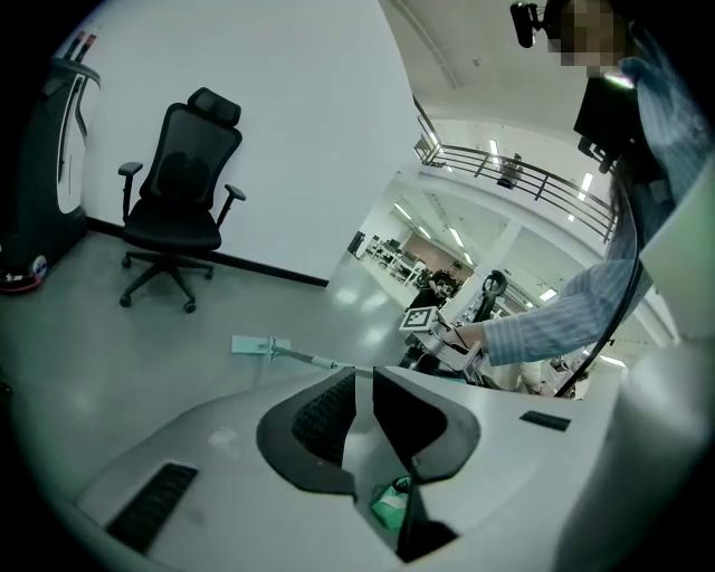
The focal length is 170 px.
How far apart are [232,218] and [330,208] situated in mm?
873

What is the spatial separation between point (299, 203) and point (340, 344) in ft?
4.244

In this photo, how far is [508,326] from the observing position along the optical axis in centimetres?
23.4

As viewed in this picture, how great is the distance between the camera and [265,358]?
34.79 inches

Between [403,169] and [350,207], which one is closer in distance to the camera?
[350,207]

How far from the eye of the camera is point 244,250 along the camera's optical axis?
4.382 feet

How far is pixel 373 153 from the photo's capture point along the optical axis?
137.2cm

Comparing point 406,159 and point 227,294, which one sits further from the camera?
point 406,159

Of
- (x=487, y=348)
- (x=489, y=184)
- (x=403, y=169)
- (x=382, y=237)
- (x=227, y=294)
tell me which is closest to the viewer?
(x=487, y=348)

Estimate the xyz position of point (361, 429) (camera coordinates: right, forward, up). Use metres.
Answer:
(0.002, 0.819, -0.862)

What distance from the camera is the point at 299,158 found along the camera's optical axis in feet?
3.659

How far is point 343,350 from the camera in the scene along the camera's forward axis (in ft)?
4.514

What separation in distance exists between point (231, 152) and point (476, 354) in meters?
1.603

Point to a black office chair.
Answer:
(177, 197)

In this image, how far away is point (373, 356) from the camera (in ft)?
4.999

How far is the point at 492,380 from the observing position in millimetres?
796

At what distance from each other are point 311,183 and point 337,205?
0.341 meters

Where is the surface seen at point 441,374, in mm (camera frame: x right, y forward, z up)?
(138, 252, -154)
